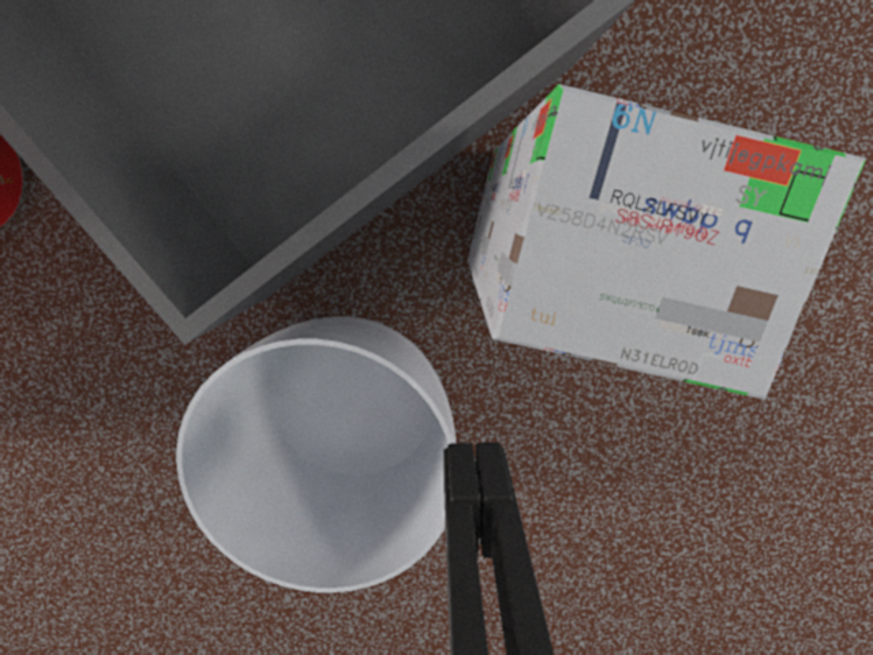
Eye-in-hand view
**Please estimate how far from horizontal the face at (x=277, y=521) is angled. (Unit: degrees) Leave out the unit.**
85

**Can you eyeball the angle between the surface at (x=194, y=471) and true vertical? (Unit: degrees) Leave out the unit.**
1

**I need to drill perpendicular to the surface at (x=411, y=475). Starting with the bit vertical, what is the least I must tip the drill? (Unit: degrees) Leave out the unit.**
77

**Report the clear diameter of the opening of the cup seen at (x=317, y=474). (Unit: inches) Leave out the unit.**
3.4

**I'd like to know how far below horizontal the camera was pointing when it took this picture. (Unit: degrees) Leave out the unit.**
75

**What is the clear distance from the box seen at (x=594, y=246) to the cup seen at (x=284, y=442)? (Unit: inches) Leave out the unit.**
1.3

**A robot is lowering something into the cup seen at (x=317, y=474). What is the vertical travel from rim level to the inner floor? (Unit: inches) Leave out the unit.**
2.3

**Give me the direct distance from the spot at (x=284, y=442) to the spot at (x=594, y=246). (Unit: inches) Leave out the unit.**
7.0

